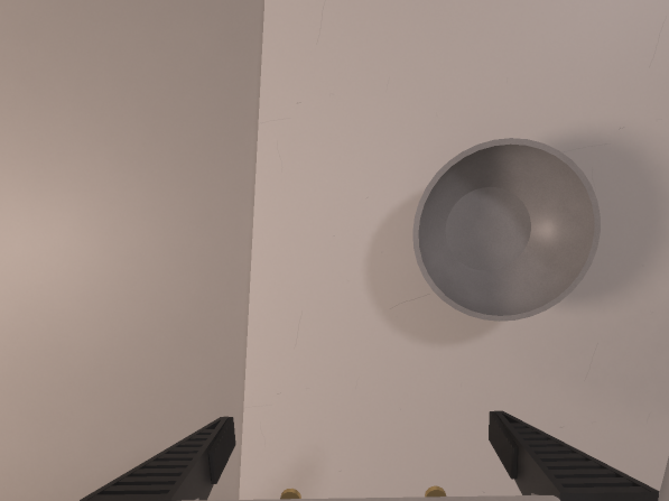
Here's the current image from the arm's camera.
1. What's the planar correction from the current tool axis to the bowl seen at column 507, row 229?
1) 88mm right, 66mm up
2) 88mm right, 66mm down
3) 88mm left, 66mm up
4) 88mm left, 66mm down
1) 88mm right, 66mm up
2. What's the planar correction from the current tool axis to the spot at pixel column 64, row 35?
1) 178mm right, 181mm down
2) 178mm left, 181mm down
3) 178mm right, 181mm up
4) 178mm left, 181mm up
4) 178mm left, 181mm up
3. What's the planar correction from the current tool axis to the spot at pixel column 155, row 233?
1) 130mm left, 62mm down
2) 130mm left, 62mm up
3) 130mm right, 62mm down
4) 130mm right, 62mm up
2) 130mm left, 62mm up
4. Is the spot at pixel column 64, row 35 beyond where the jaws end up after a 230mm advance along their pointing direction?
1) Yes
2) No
2) No
